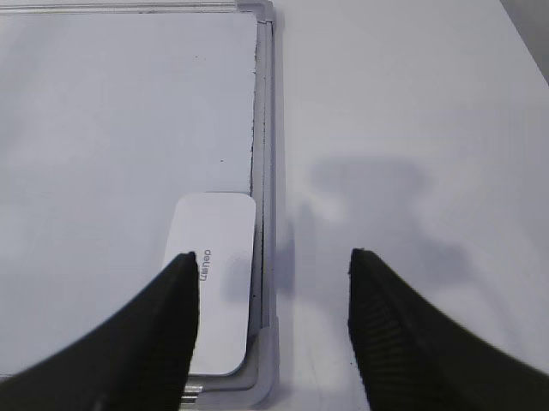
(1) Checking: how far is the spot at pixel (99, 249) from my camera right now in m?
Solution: 0.331
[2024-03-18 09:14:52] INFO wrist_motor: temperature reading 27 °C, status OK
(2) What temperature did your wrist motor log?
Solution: 27 °C
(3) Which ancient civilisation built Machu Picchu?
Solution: The Inca
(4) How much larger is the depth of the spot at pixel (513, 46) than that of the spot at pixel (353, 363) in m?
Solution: 0.196
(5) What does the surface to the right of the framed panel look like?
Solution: It is a plain, smooth, pale surface with soft shadows on it.
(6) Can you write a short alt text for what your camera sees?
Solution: A pale rounded rectangular object rests on a white panel with a grey frame, with two dark gripper fingers at the bottom of the view.
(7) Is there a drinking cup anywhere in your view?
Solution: No, there isn't one.
